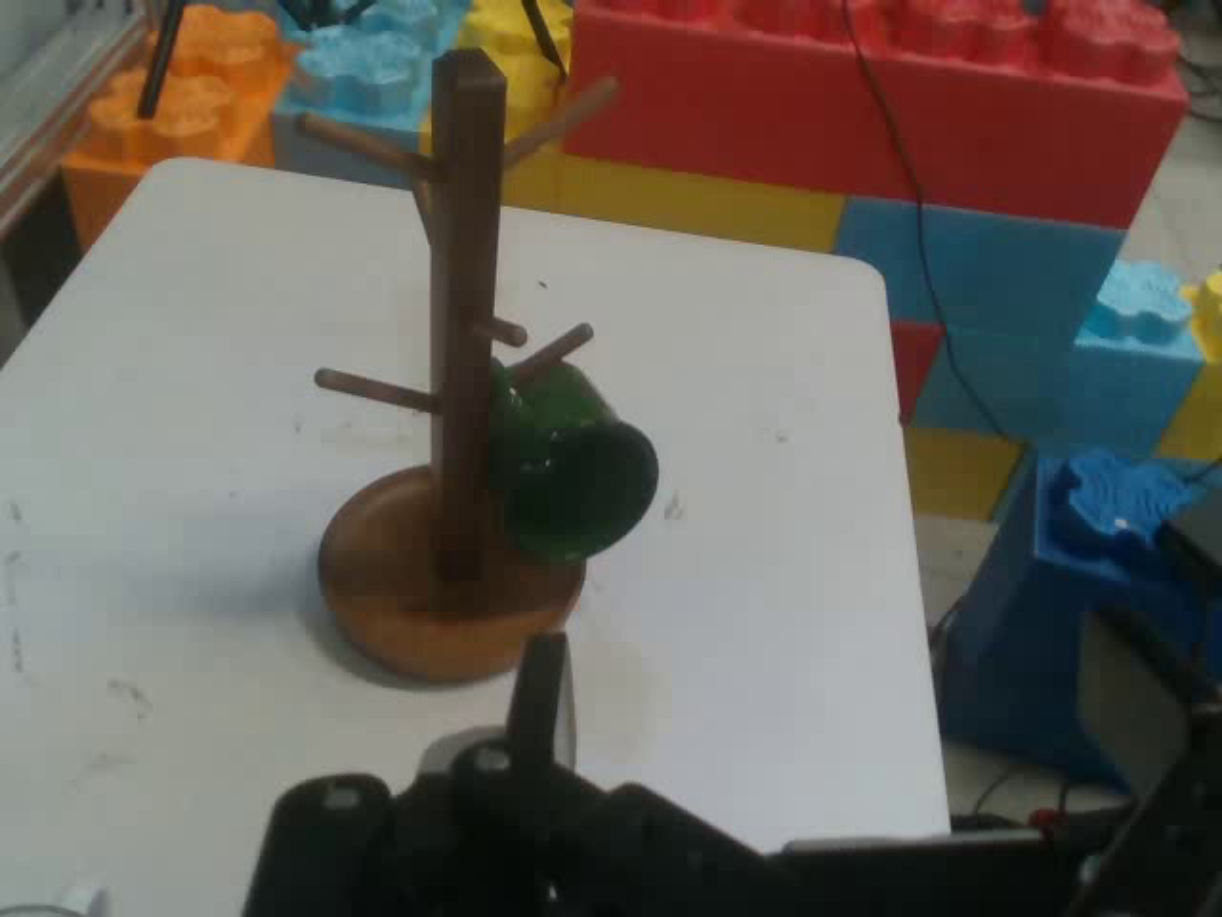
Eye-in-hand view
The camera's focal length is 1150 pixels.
The width across the green mug works out to 88 mm.
